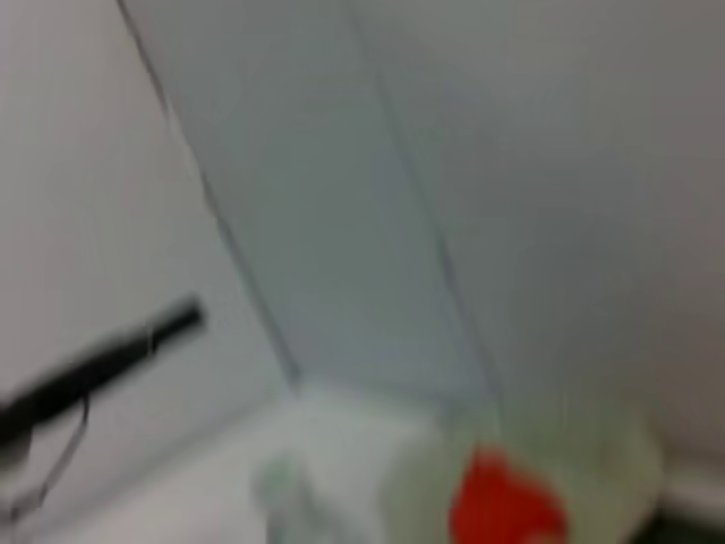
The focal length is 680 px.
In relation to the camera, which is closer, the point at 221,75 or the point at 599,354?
the point at 599,354

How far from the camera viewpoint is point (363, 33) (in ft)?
1.911

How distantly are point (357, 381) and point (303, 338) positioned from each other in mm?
106

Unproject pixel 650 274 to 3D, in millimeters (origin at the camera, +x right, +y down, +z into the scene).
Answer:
(196, 1, 483)

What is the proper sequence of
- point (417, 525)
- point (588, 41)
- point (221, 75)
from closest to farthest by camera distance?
1. point (588, 41)
2. point (417, 525)
3. point (221, 75)

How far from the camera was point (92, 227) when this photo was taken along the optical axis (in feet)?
2.785

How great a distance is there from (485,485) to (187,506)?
421 millimetres

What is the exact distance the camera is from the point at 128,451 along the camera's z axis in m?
0.892

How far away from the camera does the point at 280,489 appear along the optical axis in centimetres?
38.5

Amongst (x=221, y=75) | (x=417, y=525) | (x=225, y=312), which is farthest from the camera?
(x=225, y=312)

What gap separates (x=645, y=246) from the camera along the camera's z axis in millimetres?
477

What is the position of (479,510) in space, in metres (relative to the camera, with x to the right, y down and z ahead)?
(0.078, 0.169, 0.491)

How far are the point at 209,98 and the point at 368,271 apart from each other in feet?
0.952

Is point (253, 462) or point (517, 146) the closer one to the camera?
point (517, 146)

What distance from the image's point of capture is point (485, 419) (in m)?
0.625

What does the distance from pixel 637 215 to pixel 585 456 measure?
0.681 feet

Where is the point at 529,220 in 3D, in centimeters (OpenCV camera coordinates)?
(12.6, -4.2, 54.1)

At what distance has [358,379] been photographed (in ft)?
2.882

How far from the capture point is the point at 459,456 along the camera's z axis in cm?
59.9

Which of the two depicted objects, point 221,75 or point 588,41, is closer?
point 588,41

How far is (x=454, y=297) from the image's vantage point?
65.6cm

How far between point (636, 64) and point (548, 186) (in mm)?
114
